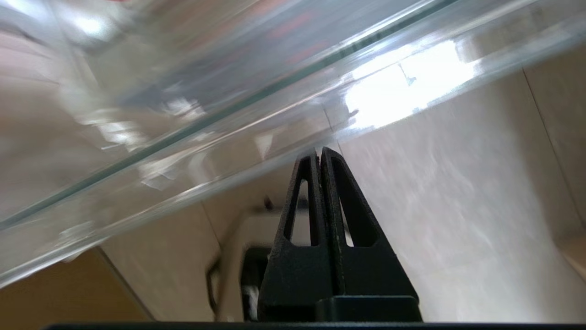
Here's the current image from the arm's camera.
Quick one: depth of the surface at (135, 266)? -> 1381 mm.
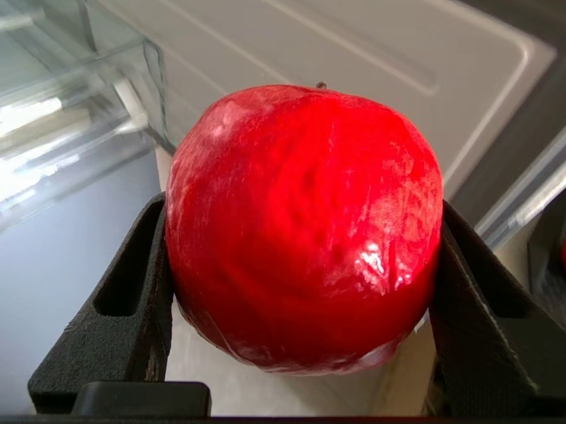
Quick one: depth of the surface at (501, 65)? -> 214 mm.
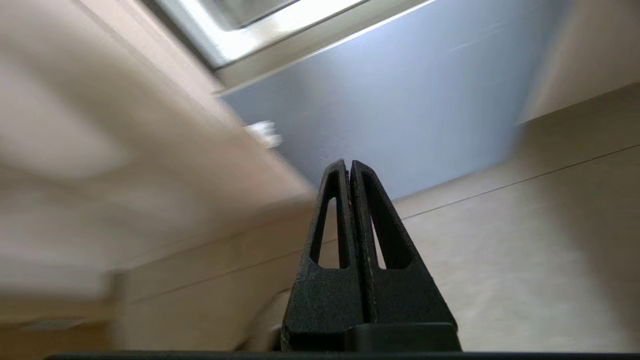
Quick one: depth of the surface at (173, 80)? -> 607 mm.
